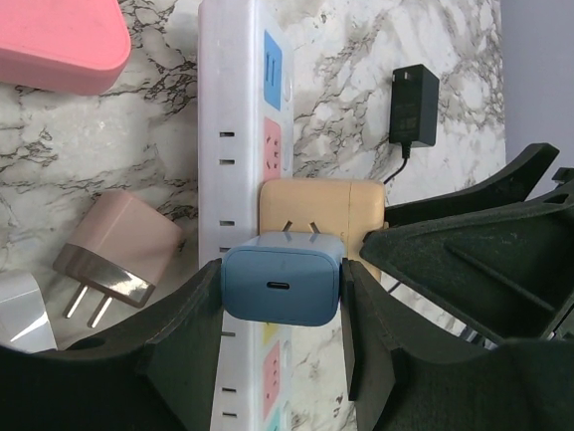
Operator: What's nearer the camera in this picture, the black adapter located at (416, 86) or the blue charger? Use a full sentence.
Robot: In the comparison between the black adapter located at (416, 86) and the blue charger, the closer to the camera is the blue charger.
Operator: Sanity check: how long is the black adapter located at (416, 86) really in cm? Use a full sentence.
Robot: From one end to the other, the black adapter located at (416, 86) is roughly 7.7 cm.
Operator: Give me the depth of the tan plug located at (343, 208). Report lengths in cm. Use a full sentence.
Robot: The tan plug located at (343, 208) sits 17.8 cm from the camera.
